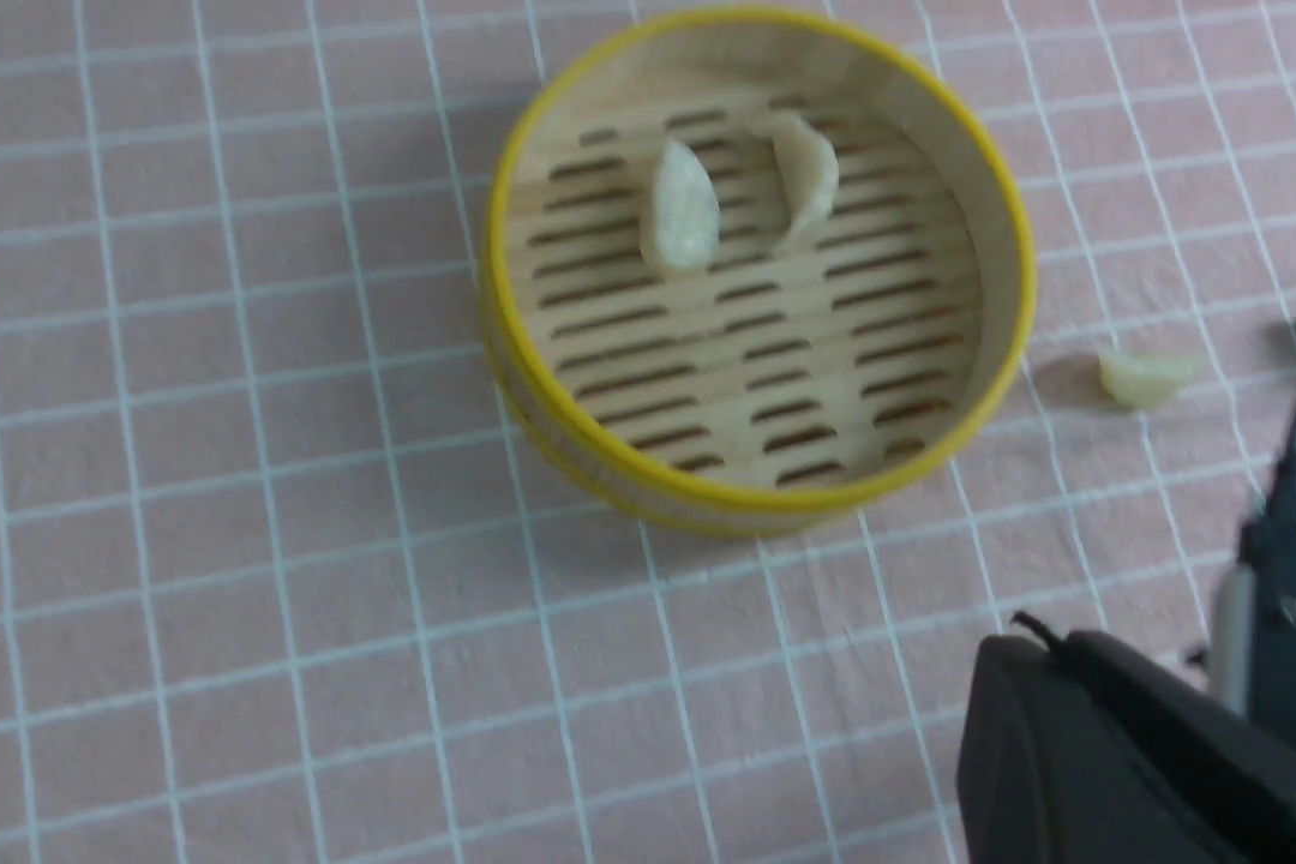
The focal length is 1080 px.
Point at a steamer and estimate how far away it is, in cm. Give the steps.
Position in the image: (1019, 275)
Endpoints: (480, 271), (1035, 271)
Apparent size = 1035 - 480 = 555 px
Actual size ≈ 22.2 cm
Distance from the camera = focal length * actual size / apparent size = 1080 * 22.2 / 555 = 43.2 cm
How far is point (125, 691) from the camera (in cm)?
40.3
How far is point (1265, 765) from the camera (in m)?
0.093
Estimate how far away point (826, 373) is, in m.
0.455
